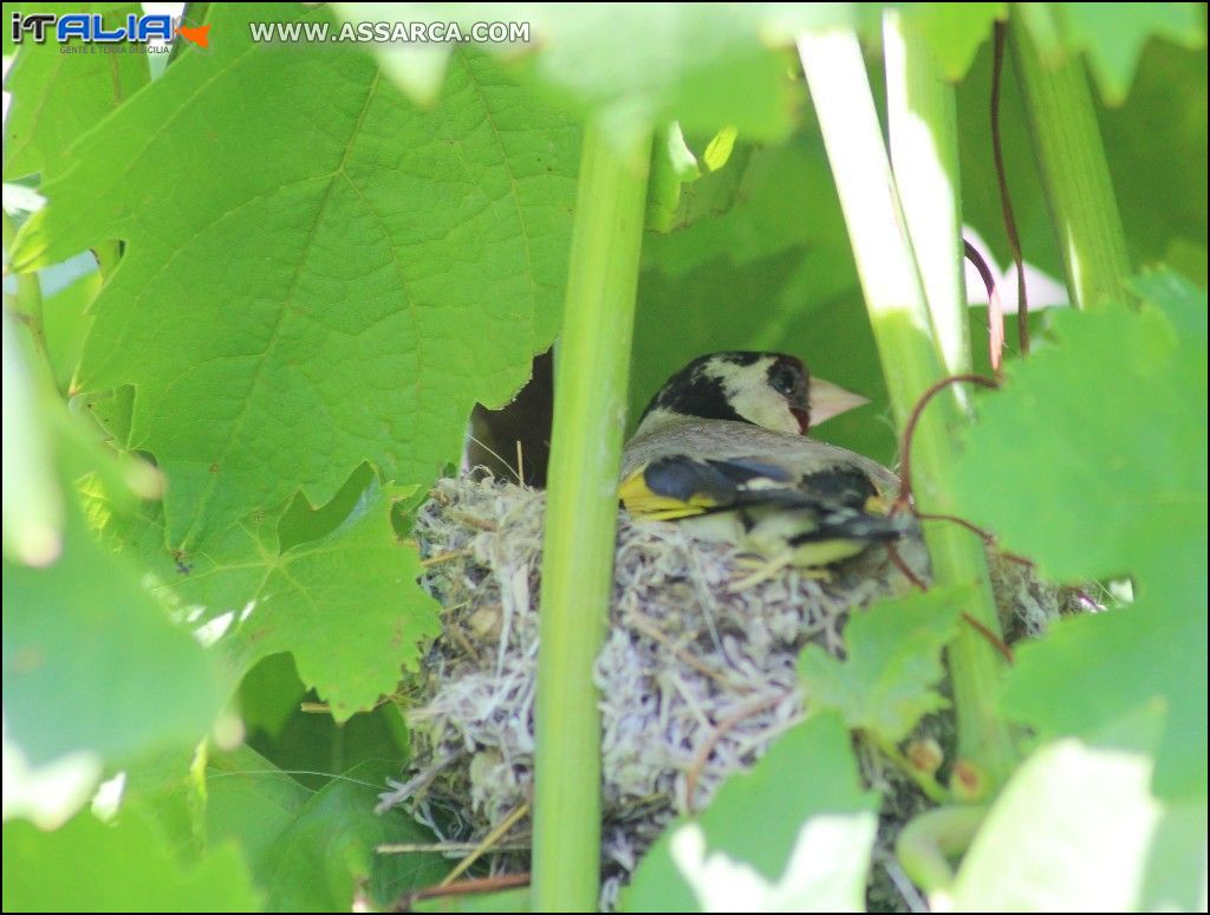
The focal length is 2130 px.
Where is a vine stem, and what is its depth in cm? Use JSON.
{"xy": [912, 325], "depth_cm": 29.1}
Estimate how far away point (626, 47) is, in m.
0.234
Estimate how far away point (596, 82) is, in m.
0.232
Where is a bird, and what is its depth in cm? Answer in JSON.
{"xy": [758, 465], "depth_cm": 35.5}
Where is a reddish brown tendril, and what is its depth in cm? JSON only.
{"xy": [1003, 185], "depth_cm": 32.7}
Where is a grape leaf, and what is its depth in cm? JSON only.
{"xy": [303, 601], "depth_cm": 32.1}
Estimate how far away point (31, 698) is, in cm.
22.8
